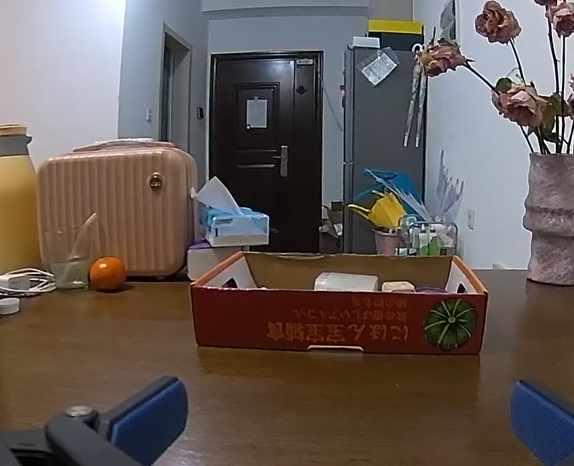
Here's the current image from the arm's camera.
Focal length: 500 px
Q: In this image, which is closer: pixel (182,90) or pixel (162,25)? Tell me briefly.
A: Looks like pixel (162,25).
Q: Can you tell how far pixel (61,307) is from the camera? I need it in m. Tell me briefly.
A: About 0.71m from the camera.
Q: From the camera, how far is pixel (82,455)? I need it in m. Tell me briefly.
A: 0.07m.
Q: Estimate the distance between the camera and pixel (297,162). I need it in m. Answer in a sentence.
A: It's about 5.03m away.
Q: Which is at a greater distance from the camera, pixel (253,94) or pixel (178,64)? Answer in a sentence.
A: That would be pixel (253,94).
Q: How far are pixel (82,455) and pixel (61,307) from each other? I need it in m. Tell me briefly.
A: Roughly 0.71m in a straight line.
